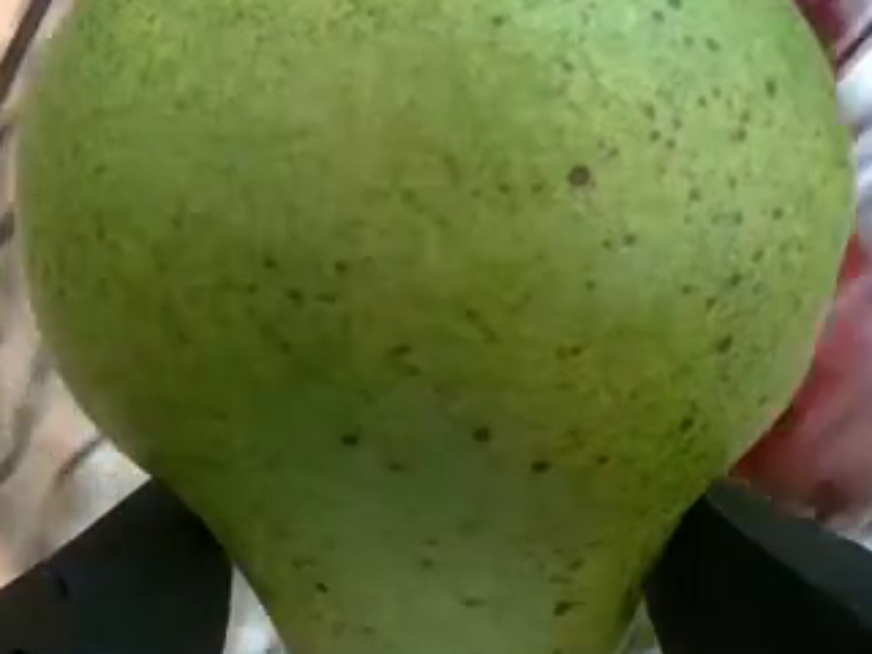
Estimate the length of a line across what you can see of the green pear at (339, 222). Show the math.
Real size ≈ 7.3 cm
Opposite edges: (46, 42), (731, 463)
Apparent size = √((731 - 46)² + (463 - 42)²) = 804 px
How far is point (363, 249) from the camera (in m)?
0.067
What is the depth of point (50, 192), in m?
0.076
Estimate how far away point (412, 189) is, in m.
0.066
